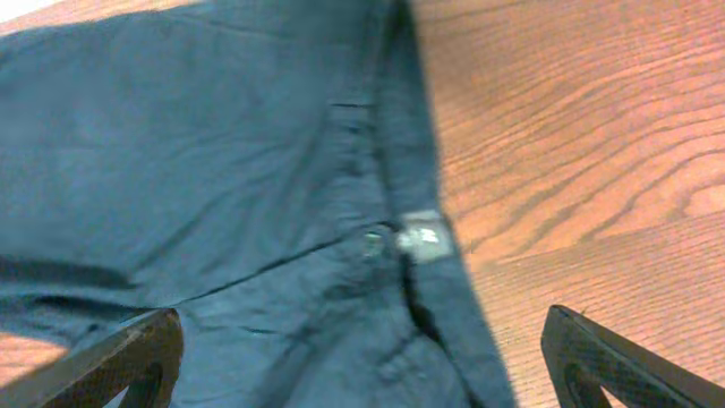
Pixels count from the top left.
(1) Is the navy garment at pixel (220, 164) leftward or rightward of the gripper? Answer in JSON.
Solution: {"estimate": "left"}
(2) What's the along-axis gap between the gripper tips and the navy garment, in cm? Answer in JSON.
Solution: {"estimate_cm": 24.0}
